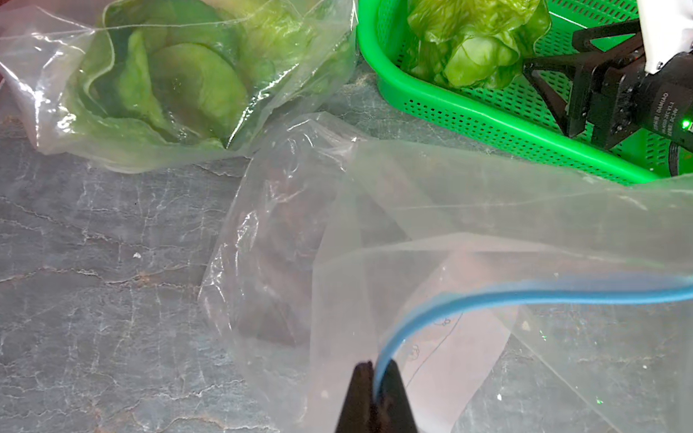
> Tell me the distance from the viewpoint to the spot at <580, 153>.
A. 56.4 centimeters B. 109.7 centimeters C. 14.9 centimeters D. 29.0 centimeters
D
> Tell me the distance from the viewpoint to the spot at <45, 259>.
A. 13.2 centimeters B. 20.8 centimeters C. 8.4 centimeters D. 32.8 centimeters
D
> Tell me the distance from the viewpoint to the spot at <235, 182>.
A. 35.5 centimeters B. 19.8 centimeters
A
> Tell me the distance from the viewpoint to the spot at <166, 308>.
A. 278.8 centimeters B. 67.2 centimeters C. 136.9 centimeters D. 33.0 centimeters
D
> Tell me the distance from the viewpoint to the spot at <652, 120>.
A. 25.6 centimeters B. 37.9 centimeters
A
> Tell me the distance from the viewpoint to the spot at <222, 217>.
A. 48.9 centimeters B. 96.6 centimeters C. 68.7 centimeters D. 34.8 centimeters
D
